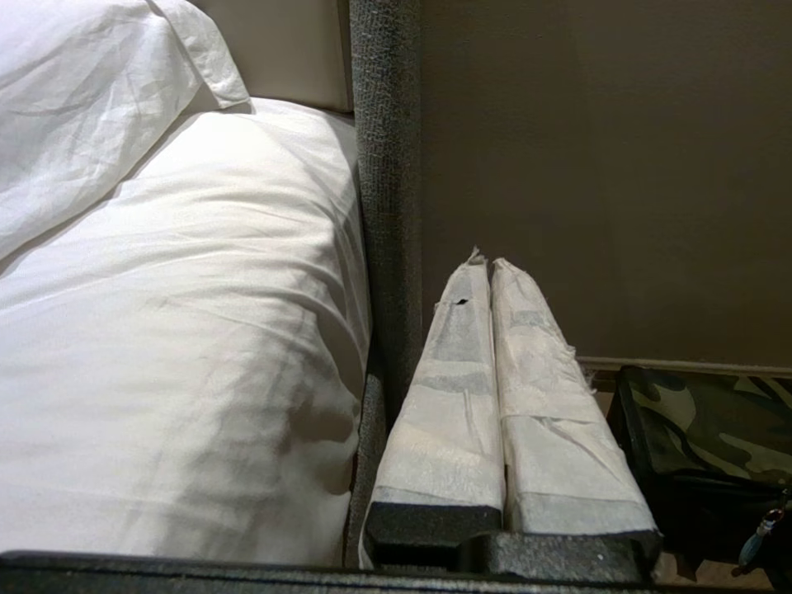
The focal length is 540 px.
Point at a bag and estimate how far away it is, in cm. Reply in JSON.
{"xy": [753, 463], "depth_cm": 71.2}
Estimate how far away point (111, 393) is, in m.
0.253
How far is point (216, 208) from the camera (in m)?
0.396
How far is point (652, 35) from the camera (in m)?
0.655
